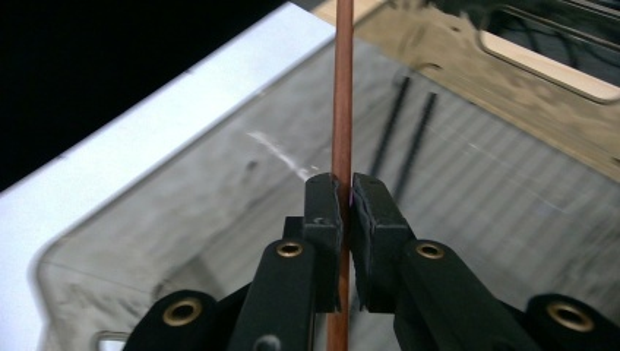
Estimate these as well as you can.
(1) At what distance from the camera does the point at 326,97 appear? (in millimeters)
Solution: 191 mm or so.
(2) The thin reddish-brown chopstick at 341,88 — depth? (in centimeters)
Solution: That's 13 cm.
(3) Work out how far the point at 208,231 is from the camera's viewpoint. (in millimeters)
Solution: Somewhere near 193 mm.
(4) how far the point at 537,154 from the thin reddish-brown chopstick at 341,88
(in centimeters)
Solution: 15 cm
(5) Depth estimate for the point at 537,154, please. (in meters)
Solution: 0.19 m, roughly.
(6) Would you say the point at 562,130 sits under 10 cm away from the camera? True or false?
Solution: false
